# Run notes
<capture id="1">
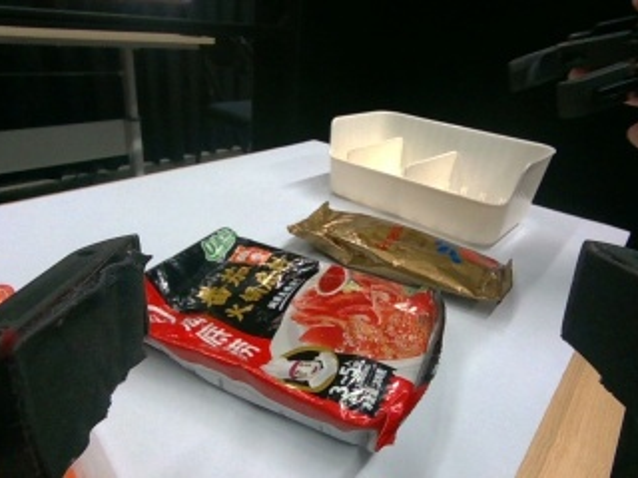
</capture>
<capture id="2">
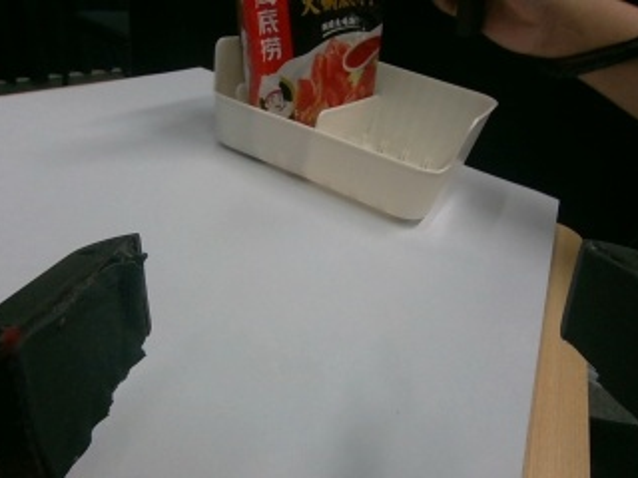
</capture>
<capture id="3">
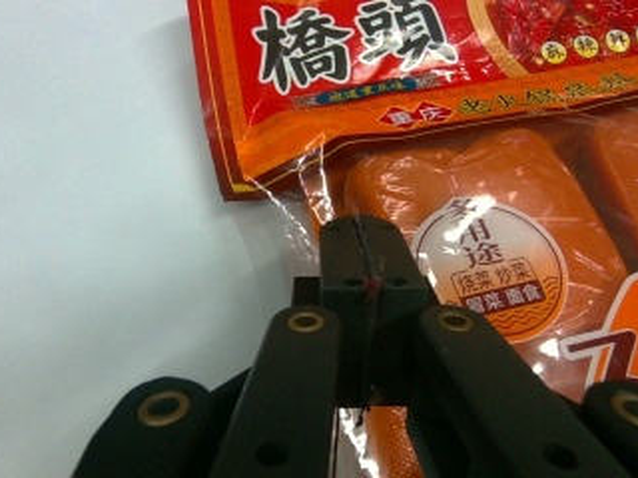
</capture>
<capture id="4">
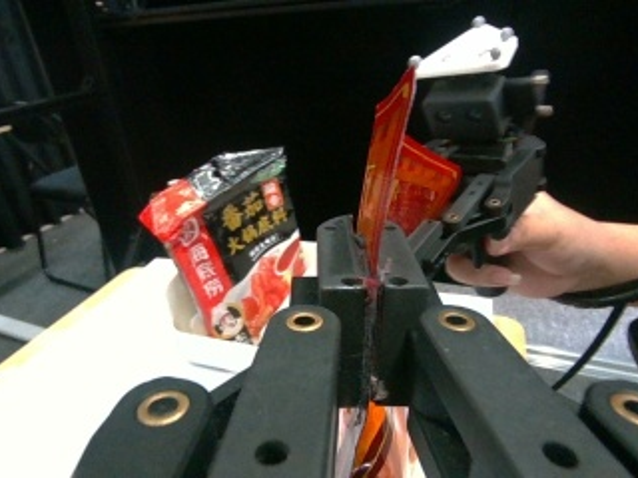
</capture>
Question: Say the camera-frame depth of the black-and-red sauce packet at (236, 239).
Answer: 42.4 cm

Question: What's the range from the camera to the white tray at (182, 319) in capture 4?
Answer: 46.1 cm

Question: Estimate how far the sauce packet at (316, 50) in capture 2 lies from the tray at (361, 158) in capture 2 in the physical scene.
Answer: 10.7 cm

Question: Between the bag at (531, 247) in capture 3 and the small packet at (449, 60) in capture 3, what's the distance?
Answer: 7.8 cm

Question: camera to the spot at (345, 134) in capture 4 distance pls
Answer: 115.9 cm

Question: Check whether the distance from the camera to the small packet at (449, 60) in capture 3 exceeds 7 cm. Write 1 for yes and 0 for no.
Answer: 1

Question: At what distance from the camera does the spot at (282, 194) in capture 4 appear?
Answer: 45.2 cm

